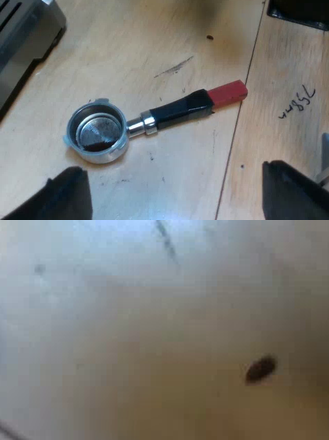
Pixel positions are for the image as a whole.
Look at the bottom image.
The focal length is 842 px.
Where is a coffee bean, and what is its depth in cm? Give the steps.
Pixel: (260, 368)
Edges: (245, 379), (277, 360)
Size in the image = sqrt((277 - 245)**2 + (379 - 360)**2) = 37 px
Actual size ~ 1.1 cm
Depth = focal length * actual size / size in the image = 842 * 1.1 / 37 = 25.0 cm
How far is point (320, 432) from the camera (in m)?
0.256
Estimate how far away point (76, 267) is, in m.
0.258
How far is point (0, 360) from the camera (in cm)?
26.8
